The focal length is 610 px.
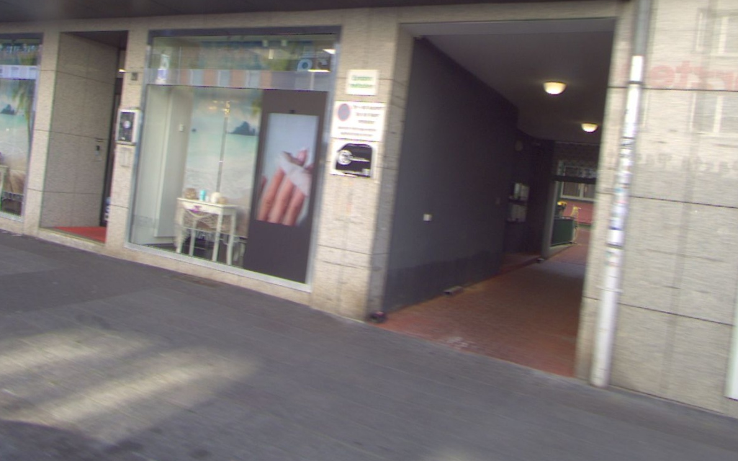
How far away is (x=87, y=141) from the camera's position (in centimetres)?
920

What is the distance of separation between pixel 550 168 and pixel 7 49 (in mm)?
12497

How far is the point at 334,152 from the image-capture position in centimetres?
646

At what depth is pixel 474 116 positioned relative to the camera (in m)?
8.96

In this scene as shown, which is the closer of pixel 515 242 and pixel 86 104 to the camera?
pixel 86 104

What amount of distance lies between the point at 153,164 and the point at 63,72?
219cm

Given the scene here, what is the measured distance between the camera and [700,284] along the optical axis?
510cm

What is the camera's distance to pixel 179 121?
8326 millimetres

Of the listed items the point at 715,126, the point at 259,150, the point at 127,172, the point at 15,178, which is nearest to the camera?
the point at 715,126

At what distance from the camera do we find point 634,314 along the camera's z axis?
5.32m

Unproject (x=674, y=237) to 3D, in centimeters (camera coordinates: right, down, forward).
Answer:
(243, 5, 518)

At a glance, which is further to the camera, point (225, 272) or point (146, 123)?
point (146, 123)

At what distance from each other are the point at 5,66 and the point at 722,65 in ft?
34.1

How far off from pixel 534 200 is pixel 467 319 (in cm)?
948

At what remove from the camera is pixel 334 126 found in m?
6.48

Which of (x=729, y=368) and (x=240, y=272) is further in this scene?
(x=240, y=272)

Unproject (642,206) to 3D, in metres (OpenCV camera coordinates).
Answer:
(2.23, -0.20, 5.26)

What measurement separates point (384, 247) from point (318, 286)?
81 cm

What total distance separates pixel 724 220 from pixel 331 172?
11.5 feet

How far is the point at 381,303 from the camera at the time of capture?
6.66 m

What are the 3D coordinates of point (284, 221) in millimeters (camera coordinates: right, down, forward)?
(-960, -102, 6853)

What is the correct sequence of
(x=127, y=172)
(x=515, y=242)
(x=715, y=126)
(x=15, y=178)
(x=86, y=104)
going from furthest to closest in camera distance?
(x=515, y=242) → (x=15, y=178) → (x=86, y=104) → (x=127, y=172) → (x=715, y=126)

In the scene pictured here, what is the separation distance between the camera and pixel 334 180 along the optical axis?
6.49 m
